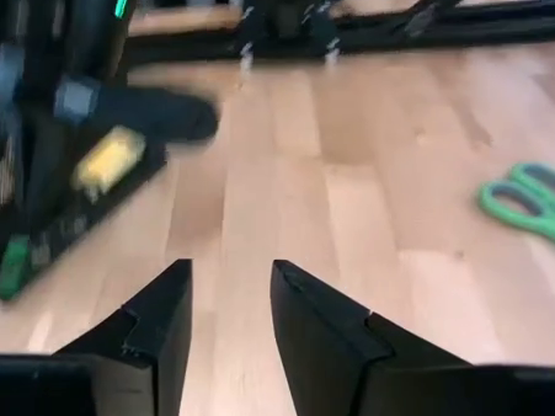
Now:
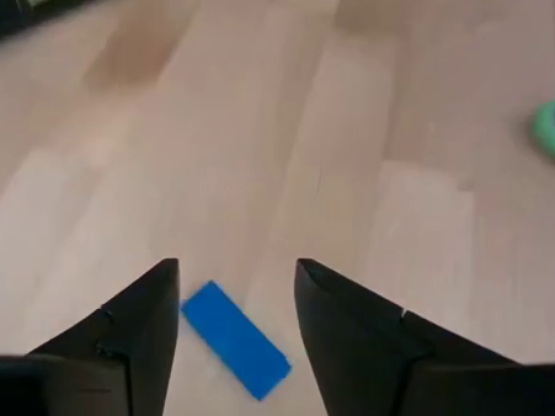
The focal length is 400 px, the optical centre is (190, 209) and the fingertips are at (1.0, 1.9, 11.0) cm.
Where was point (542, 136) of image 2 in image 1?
[490, 208]
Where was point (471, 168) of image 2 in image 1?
[457, 242]
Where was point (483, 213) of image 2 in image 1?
[479, 276]
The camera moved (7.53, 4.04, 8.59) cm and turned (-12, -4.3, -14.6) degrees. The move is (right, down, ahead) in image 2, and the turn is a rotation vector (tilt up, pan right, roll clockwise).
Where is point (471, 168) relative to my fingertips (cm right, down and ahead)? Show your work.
Same point in image 1: (457, 242)
Lens distortion: small
With the camera's turn undone = (457, 242) rotated by (12, 4.3, 14.6) degrees = (491, 232)
Disparity in y = 232 − 168 = 64 px
Pixels from centre = 232 − 209 = 23 px
Depth = (focal length × move down − pixels from centre × move ahead) ÷ disparity = (400 × 4.04 − 23 × 8.59) ÷ 64 = (1616 − 197.57) ÷ 64 = 1418.43 ÷ 64 = 22.2 cm
Right of the camera ≈ 15.8 cm
Down from the camera ≈ -2.3 cm
Offset = (right, down, depth) − fingertips = (15.8, -2.3, 22.2) − (1.0, 1.9, 11.0) = (14.8, -4.2, 11.2) cm
Between the fingers? no
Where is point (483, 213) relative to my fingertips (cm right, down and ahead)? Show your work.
Same point in image 1: (479, 276)
Lens distortion: small
With the camera's turn undone = (479, 276) rotated by (12, 4.3, 14.6) degrees = (500, 270)
Disparity in y = 270 − 213 = 57 px
Pixels from centre = 270 − 209 = 61 px
Depth = (focal length × move down − pixels from centre × move ahead) ÷ disparity = (400 × 4.04 − 61 × 8.59) ÷ 57 = (1616 − 523.99) ÷ 57 = 1092.01 ÷ 57 = 19.2 cm
Right of the camera ≈ 14.2 cm
Down from the camera ≈ 0.2 cm
Offset = (right, down, depth) − fingertips = (14.2, 0.2, 19.2) − (1.0, 1.9, 11.0) = (13.2, -1.7, 8.2) cm
Between the fingers? no
